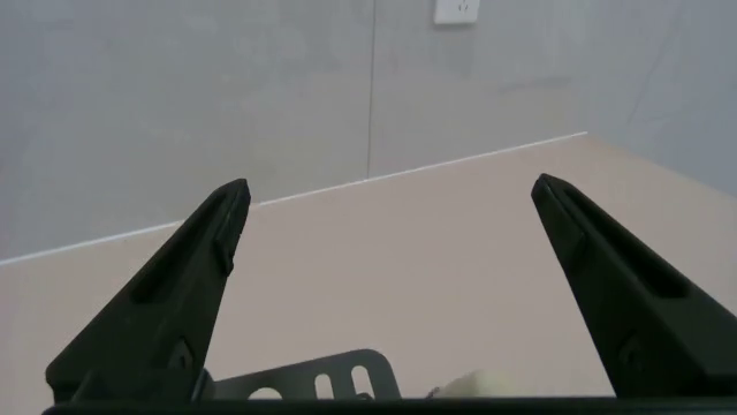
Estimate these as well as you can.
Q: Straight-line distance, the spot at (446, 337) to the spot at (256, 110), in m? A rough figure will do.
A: About 0.40 metres.
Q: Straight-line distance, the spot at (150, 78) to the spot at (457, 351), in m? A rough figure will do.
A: About 0.50 metres.
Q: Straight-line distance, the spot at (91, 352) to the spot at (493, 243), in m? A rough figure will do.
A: About 0.58 metres.
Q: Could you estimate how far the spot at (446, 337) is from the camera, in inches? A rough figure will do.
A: Roughly 18 inches.
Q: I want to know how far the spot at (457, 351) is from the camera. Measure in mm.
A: Close to 440 millimetres.
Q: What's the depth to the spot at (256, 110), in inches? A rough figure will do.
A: Close to 21 inches.
